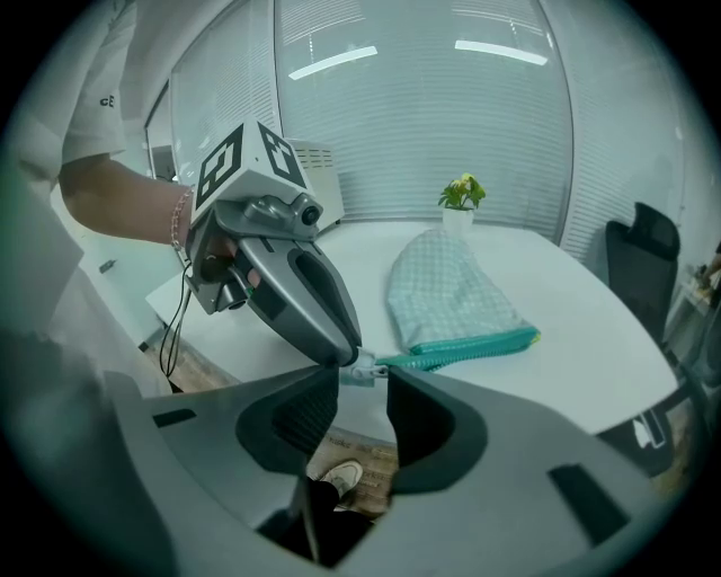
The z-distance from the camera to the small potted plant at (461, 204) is 37.0 centimetres.
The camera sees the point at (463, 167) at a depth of 42.6 centimetres.
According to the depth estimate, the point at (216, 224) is 9.9 centimetres from the camera.
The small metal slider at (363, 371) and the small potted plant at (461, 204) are 44.7 centimetres apart.
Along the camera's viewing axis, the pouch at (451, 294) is 19.5 centimetres out.
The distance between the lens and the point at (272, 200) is 11.9 centimetres.
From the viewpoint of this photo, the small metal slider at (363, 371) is 11.1 centimetres away.
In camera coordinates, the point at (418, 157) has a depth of 45.3 centimetres.
